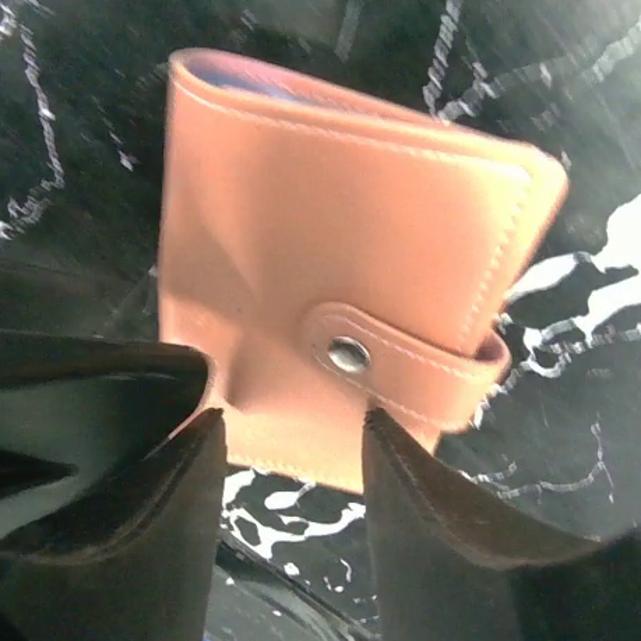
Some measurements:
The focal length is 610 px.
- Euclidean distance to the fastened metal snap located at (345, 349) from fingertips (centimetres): 2.6
